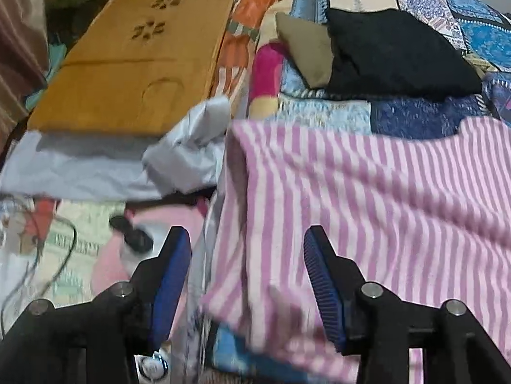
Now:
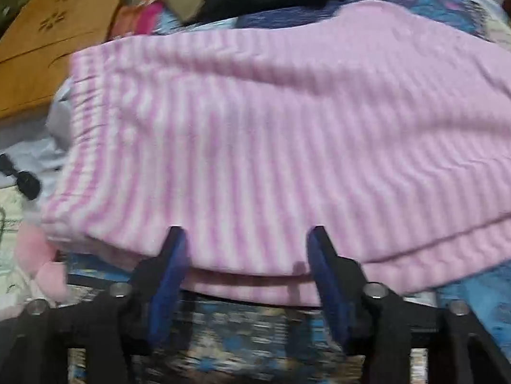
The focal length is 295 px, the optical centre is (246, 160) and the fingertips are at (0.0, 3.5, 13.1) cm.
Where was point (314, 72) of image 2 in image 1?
[445, 200]
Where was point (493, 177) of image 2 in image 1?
out of view
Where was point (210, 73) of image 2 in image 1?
[366, 188]
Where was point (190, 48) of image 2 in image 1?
[348, 156]
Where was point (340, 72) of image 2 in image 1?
[464, 202]
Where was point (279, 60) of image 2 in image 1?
[420, 183]
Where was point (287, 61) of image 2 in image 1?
[426, 185]
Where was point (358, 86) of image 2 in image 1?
[475, 218]
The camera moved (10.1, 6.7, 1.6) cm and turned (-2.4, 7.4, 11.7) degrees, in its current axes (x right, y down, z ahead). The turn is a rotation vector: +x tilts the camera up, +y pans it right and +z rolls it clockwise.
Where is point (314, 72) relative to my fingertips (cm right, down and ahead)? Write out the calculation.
In image 1: (445, 200)
Lens distortion: too large to triangulate
Estimated depth ≈ 20.4 cm
Right of the camera ≈ 4.9 cm
Down from the camera ≈ -6.5 cm
From the fingertips = (right, down, depth) - fingertips = (4.9, -6.5, 20.4) - (0.0, 3.5, 13.1) = (4.9, -10.0, 7.3) cm
Would closing now pinch that exact spot? no
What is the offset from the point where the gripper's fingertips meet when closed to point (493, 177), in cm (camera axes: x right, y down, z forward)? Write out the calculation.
In image 1: out of view, so can't triangulate
Estimated depth ≈ 14.2 cm
Right of the camera ≈ 16.2 cm
Down from the camera ≈ 1.1 cm
From the fingertips = (right, down, depth) - fingertips = (16.2, 1.1, 14.2) - (0.0, 3.5, 13.1) = (16.2, -2.4, 1.1) cm
Would closing now pinch that exact spot? no
